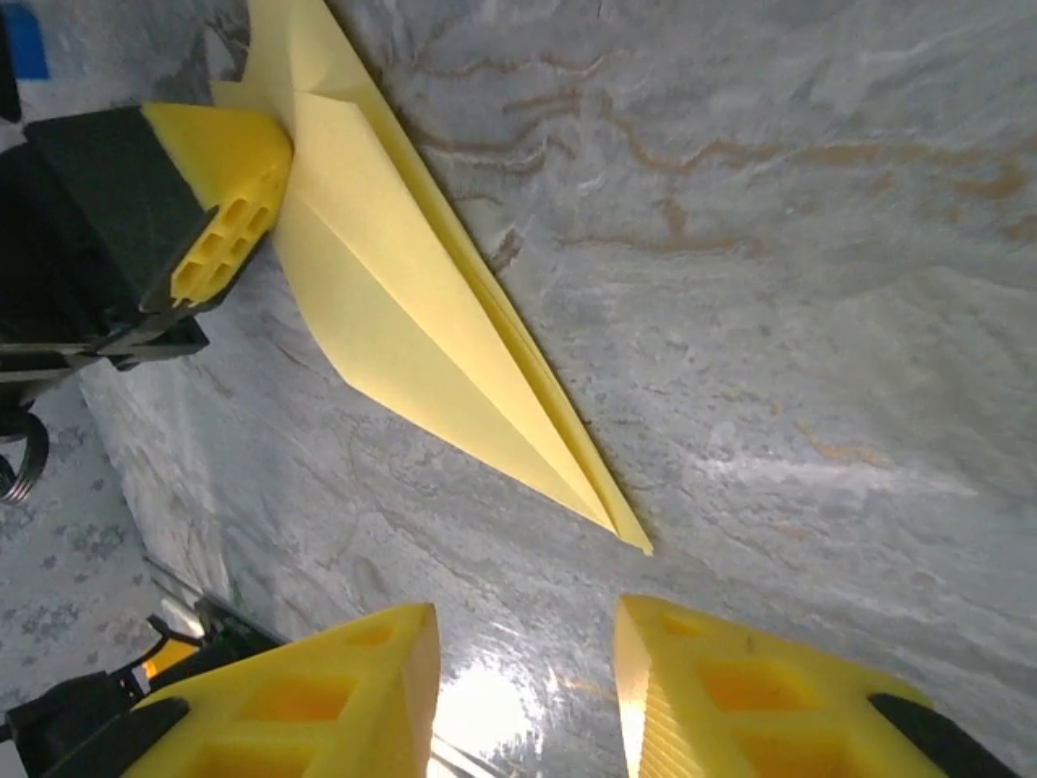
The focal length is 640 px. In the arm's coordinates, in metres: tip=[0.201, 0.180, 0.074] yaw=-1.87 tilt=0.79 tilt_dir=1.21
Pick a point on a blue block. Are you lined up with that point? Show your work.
Blue block: at (26, 28)
Spot straight below the gripper: (731, 476)
Offset right in the image: about -0.428 m
Offset up in the image: about 0.123 m
Image right, in the arm's axes = (cos(yaw), sin(yaw)) = (cos(-1.87), sin(-1.87)) = (-0.295, -0.956)
Image up, in the arm's axes = (-sin(yaw), cos(yaw)) = (0.956, -0.295)
Move = offset right * image right + offset up * image up = -0.428 * (-0.295, -0.956) + 0.123 * (0.956, -0.295) = (0.244, 0.373) m
New position = tip + move = (0.201, 0.180) + (0.244, 0.373) = (0.445, 0.553) m
Distance to move = sqrt(0.244^2 + 0.373^2) = 0.446 m
Lined up (within 0.02 m)? 0.446 >= 0.02, so no
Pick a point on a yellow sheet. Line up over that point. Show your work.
Yellow sheet: at (405, 307)
Spot straight below the gripper: (731, 476)
Offset right in the image: about -0.105 m
Offset up in the image: about 0.019 m
Image right, in the arm's axes = (cos(yaw), sin(yaw)) = (cos(-1.87), sin(-1.87)) = (-0.295, -0.956)
Image up, in the arm's axes = (-sin(yaw), cos(yaw)) = (0.956, -0.295)
Move = offset right * image right + offset up * image up = -0.105 * (-0.295, -0.956) + 0.019 * (0.956, -0.295) = (0.049, 0.095) m
New position = tip + move = (0.201, 0.180) + (0.049, 0.095) = (0.250, 0.275) m
Distance to move = sqrt(0.049^2 + 0.095^2) = 0.107 m
Lined up before the move (within 0.02 m)? 0.107 >= 0.02, so no
